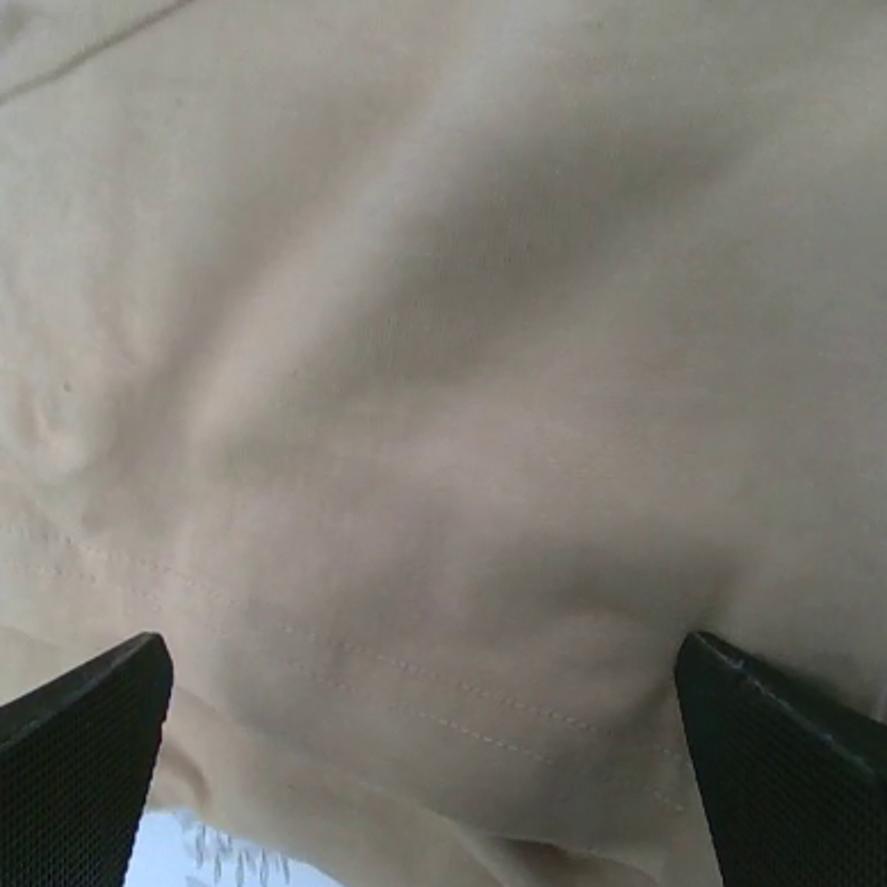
the tan cloth at 473,340 approach-axis distance ahead of gripper - 40 millimeters
side offset from the gripper to the tan cloth at 473,340 - 8 millimeters right
